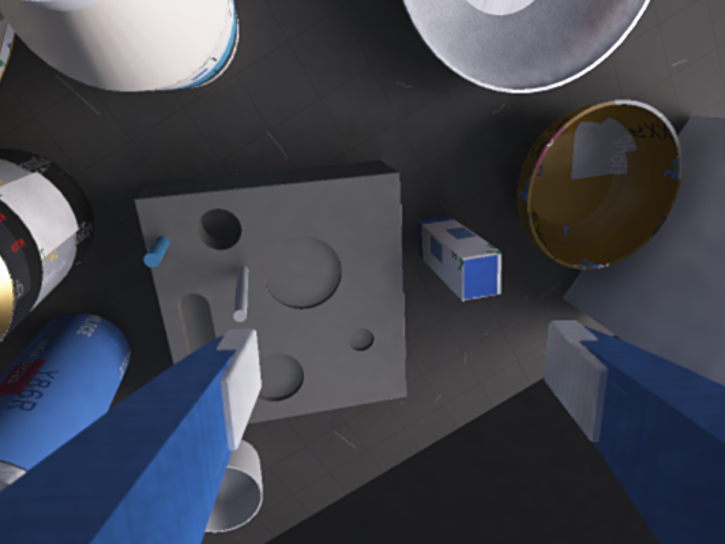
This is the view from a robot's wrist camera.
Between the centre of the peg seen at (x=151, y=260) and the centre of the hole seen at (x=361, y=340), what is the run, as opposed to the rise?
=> ~12.3 centimeters
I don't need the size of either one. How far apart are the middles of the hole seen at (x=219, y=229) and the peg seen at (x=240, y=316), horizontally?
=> ~2.5 centimeters
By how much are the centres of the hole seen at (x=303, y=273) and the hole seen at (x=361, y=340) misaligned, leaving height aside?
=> ~5.5 centimeters
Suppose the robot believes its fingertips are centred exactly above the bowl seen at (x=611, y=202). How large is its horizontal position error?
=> ~16.6 centimeters
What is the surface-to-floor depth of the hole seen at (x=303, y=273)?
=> ~0.3 centimeters
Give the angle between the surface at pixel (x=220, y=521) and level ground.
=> ~88°
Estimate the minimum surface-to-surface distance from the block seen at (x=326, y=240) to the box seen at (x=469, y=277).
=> ~2.3 centimeters
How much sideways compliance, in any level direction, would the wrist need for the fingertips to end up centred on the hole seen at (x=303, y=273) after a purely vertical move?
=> ~3.3 centimeters
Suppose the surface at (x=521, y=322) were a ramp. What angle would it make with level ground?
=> ~0°
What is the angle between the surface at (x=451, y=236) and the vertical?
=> ~0°
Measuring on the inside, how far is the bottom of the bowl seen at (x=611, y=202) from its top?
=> ~3.5 centimeters
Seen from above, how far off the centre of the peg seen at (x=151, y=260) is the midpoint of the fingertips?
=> ~8.5 centimeters
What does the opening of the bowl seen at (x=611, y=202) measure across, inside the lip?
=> ~9.6 centimeters
